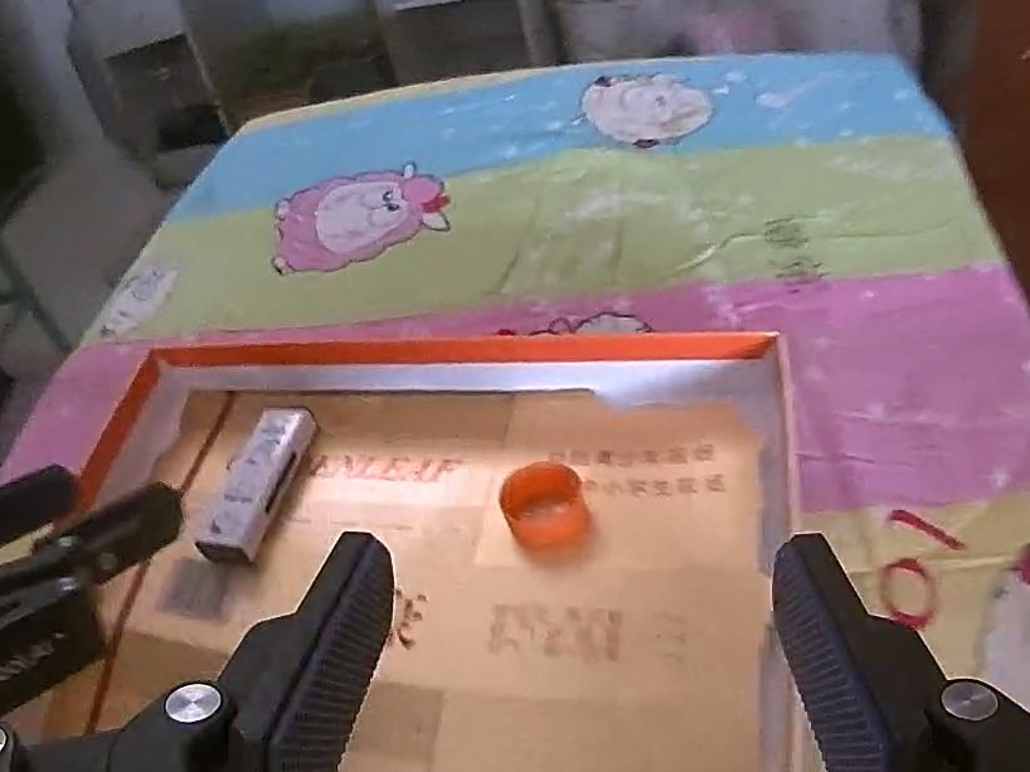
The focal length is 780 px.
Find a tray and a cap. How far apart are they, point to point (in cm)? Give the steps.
Tray: pixel (780, 490), depth ≈ 26.3 cm
Cap: pixel (548, 506), depth ≈ 28.1 cm
Offset in the image plane ≈ 8.2 cm
Depth offset = 28.1 - 26.3 = 1.8 cm
Straight-line distance = √(offset in the image plane² + depth offset²) = √(8.2² + 1.8²) = 8.4 cm
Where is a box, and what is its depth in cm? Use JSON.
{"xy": [252, 486], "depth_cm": 29.6}
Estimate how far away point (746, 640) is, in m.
0.237
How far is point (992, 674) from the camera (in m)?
0.216
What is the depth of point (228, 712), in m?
0.073
